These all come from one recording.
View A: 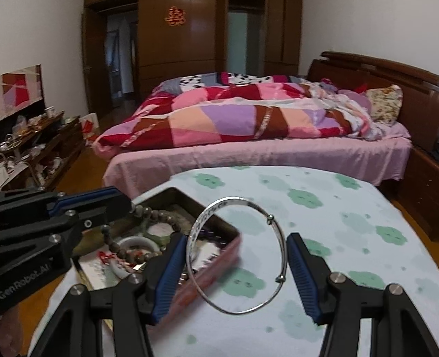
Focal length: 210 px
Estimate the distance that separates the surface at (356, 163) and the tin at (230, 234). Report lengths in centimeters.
106.8 centimetres

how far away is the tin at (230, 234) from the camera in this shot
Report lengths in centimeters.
27.6 centimetres

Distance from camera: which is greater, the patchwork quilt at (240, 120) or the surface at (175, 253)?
the patchwork quilt at (240, 120)

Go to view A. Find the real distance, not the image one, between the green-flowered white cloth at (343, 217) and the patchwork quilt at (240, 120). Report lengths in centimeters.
72.1 centimetres

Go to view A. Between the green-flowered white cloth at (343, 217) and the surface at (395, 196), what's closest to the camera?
the green-flowered white cloth at (343, 217)

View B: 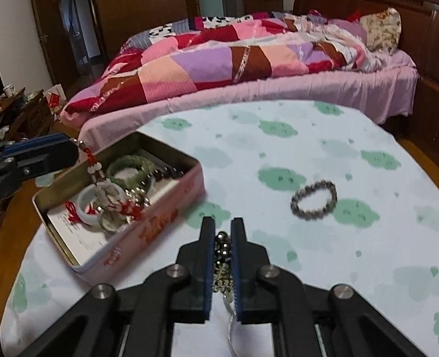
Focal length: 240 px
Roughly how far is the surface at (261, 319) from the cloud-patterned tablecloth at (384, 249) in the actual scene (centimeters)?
22.3 centimetres

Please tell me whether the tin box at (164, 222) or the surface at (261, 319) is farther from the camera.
the tin box at (164, 222)

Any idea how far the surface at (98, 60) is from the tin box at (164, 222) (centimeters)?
482.4 centimetres

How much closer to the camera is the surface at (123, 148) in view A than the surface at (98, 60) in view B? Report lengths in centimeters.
293.9 centimetres

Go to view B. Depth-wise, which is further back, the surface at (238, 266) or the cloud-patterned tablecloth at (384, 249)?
the cloud-patterned tablecloth at (384, 249)

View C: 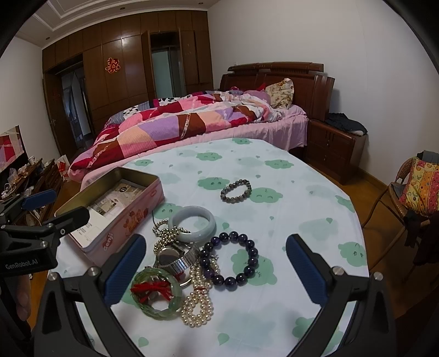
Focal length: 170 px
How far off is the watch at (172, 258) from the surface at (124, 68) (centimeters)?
348.6 centimetres

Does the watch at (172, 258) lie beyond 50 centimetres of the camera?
no

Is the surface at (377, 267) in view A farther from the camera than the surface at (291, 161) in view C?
no

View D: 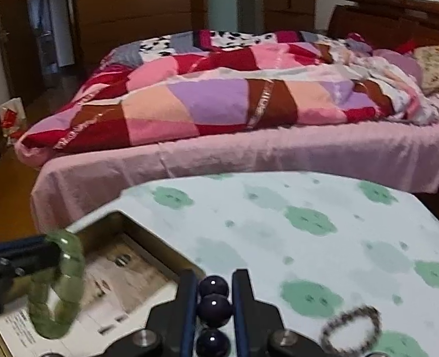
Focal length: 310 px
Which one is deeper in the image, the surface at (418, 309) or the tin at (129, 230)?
the tin at (129, 230)

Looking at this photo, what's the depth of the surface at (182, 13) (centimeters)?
292.8 centimetres

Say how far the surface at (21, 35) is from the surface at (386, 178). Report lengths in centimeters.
386.2 centimetres

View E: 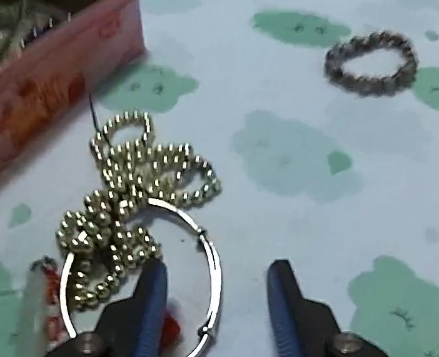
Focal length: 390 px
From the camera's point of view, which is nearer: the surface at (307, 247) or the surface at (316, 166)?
the surface at (307, 247)

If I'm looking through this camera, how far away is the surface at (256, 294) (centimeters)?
13.2 centimetres

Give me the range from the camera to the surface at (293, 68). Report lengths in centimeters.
21.1 centimetres

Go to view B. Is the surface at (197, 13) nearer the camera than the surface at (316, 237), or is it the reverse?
the surface at (316, 237)

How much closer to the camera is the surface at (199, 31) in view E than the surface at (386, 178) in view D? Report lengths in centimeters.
82.6 centimetres

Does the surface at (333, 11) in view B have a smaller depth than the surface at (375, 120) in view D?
no

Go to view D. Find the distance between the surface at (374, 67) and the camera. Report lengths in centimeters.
129.9 centimetres

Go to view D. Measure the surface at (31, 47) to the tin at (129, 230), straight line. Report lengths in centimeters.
401.4 centimetres

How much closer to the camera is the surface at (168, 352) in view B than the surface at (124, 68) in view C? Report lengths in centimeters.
217.1 centimetres

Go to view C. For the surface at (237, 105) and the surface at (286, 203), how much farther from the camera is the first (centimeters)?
105.1 centimetres

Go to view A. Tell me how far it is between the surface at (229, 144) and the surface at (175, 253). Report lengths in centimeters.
85.5 centimetres

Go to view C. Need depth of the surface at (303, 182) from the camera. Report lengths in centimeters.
31.7 centimetres

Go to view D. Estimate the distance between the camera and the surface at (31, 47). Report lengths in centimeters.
314.8 centimetres

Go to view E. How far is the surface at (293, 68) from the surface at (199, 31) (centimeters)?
7.3 centimetres

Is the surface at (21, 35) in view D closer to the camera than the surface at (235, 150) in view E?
no

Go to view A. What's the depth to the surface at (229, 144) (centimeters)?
93.0 centimetres

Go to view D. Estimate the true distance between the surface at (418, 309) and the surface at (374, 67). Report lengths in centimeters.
135.7 centimetres

